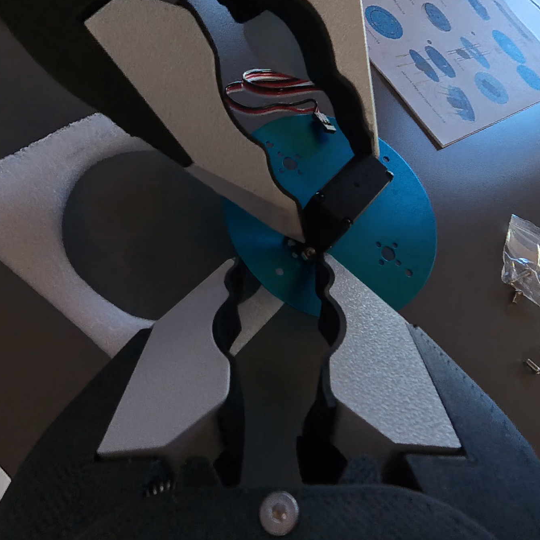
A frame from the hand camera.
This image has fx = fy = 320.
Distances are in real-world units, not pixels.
### I'd like to know the distance between the spot at pixel (521,179) and the spot at pixel (252,95). Tell me briefly.
Estimated: 23.1 cm.

### Let me know how far beyond the spot at pixel (460,351) the spot at pixel (521,179) sits along the viewing direction. Tell me briefly.
Just about 8.7 cm.

### Depth difference? the spot at pixel (252,95) vs. the spot at pixel (113,374). Tell me briefly.
Approximately 13.8 cm.

### Let me know the depth of the spot at pixel (194,97). Answer in a sentence.
The camera is 10.0 cm from the spot at pixel (194,97).

### Give me the depth of the spot at pixel (296,171). Answer in a sentence.
The depth is 17.0 cm.

### Need depth of the spot at pixel (135,369) from the camera. Tell me briefly.
Looks like 8.1 cm.

### Can you estimate how far the spot at pixel (135,369) is from the spot at pixel (296,171)? Tell me briefly.
roughly 12.6 cm

